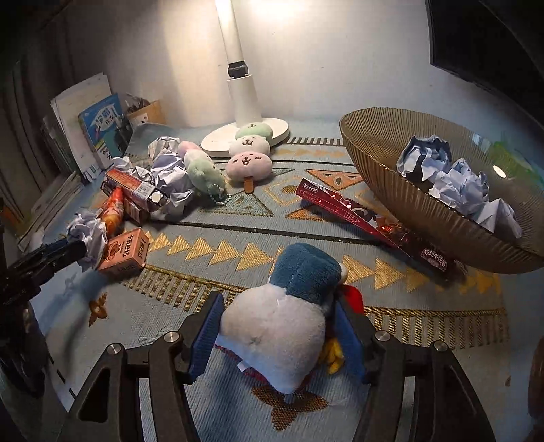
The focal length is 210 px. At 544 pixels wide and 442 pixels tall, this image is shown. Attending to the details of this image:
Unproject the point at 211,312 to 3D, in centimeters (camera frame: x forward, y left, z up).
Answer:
(9.6, 3.1, -3.5)

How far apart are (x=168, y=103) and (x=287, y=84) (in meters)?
0.316

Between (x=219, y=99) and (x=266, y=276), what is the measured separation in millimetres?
437

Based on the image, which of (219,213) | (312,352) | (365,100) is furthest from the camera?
(365,100)

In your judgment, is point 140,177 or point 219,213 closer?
point 219,213

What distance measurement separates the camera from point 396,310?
122mm

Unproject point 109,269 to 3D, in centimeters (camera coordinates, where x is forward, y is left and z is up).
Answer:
(16.5, 16.8, -2.9)

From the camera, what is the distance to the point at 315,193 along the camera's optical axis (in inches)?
7.29

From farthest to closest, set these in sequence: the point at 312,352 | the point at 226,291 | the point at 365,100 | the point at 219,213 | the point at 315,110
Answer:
the point at 315,110
the point at 365,100
the point at 219,213
the point at 226,291
the point at 312,352

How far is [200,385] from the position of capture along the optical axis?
107 millimetres

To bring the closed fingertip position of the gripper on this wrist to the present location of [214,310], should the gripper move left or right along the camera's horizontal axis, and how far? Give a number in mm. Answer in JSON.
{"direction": "left", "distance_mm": 32}

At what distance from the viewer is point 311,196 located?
0.187m

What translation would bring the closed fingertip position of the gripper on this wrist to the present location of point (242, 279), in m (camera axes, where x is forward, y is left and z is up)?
(0.029, 0.025, 0.007)

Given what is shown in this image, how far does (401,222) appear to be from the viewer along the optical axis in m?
0.144

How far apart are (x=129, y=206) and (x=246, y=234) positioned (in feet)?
0.557

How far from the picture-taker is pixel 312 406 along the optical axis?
3.65 inches

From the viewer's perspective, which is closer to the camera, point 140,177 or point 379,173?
point 379,173

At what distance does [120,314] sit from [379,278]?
0.732ft

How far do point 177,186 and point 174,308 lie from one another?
13.0cm

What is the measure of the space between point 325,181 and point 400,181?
0.137m

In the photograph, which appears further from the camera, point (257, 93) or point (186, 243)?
point (257, 93)

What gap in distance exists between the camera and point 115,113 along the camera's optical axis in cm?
40.9

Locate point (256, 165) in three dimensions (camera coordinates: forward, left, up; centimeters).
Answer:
(22.6, 2.0, 8.5)

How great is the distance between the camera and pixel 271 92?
0.354m

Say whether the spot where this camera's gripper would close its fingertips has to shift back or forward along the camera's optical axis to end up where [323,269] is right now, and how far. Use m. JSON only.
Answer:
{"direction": "back", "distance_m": 0.024}

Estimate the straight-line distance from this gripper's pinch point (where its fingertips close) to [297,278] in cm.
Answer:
3.3

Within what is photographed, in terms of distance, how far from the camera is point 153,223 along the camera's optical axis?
223 mm
